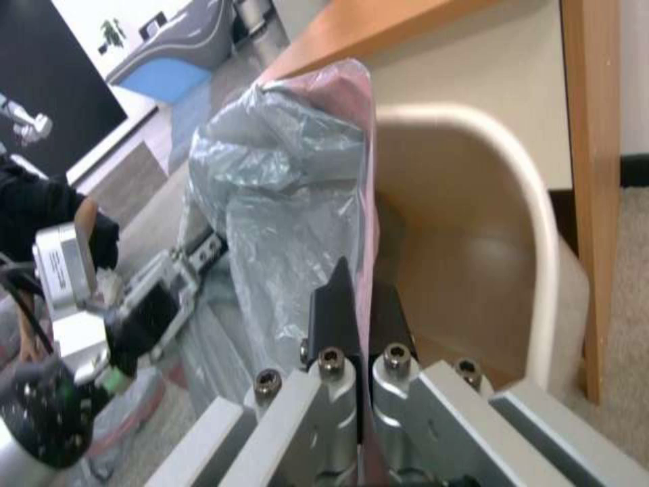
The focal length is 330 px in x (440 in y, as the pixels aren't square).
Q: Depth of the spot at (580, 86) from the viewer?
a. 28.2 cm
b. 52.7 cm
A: a. 28.2 cm
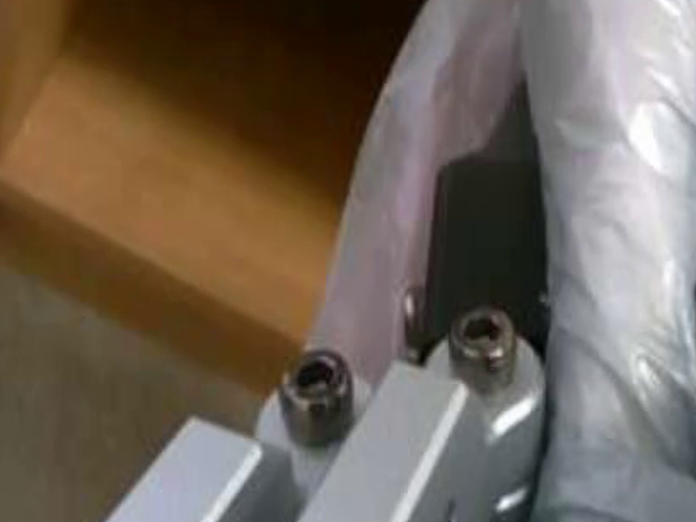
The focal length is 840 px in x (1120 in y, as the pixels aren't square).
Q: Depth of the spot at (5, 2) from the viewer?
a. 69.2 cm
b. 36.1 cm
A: b. 36.1 cm
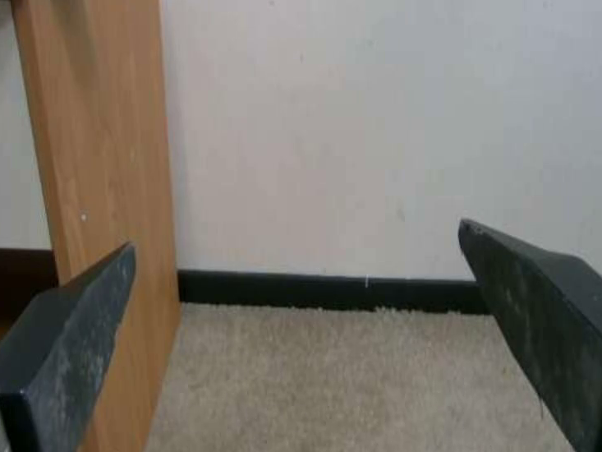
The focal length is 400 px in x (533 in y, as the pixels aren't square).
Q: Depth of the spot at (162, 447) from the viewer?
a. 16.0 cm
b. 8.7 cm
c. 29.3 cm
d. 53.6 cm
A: d. 53.6 cm
